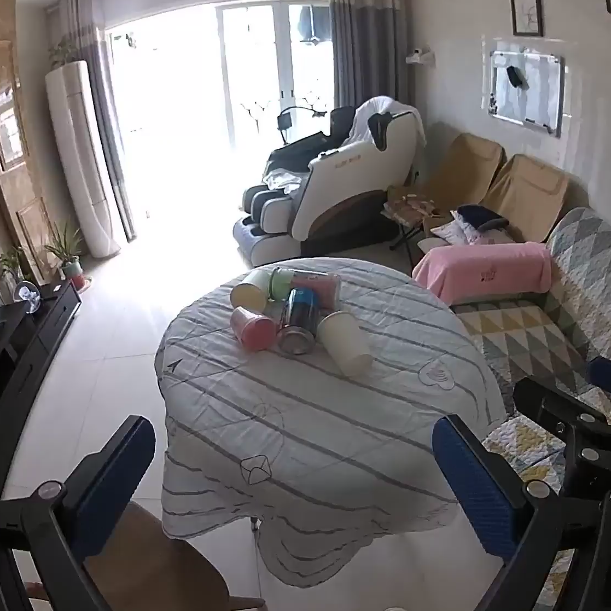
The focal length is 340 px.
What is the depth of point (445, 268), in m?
1.067
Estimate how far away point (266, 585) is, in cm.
78.9
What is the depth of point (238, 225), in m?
2.354
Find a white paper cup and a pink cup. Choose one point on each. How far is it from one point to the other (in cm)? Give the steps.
White paper cup: at (339, 332), depth ≈ 52.5 cm
Pink cup: at (254, 329), depth ≈ 56.0 cm
Difference in the image plane ≈ 13.7 cm
Depth difference = 56.0 - 52.5 = 3.5 cm
Total distance = √(difference in the image plane² + depth difference²) = √(13.7² + 3.5²) = 14.1 cm
